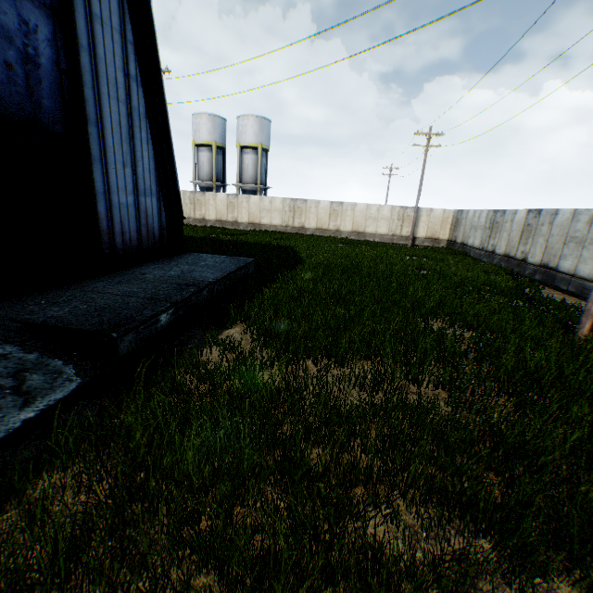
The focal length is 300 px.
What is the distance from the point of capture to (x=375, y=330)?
711 centimetres

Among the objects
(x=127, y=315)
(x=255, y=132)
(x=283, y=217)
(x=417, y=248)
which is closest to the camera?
(x=127, y=315)

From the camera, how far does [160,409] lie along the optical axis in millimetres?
3975

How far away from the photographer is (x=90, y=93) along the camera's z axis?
7883 millimetres

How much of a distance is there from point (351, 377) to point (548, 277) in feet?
50.1

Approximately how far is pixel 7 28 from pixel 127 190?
13.7ft

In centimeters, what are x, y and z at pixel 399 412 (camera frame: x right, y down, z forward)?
(151, 169, 432)

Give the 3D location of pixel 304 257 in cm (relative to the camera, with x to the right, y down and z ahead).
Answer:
(41, -206, 1555)

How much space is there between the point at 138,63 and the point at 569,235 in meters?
18.8

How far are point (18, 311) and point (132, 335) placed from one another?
7.55 feet

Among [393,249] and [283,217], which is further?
[283,217]

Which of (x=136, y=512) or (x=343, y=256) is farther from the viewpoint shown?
(x=343, y=256)

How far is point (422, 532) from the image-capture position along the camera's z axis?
2.86m

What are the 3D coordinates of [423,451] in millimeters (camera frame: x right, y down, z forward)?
(1601, 1951, 3727)

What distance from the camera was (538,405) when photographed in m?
4.77

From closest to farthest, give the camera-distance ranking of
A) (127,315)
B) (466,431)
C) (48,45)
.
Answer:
1. (466,431)
2. (127,315)
3. (48,45)

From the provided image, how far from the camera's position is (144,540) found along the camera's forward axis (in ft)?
7.43

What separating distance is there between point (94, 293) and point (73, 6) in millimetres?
6981

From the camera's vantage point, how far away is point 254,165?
36219mm

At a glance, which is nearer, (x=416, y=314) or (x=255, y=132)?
(x=416, y=314)

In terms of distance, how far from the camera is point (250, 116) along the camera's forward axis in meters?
34.2

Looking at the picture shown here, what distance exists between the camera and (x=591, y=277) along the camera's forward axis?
40.5ft

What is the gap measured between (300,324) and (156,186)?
832 cm
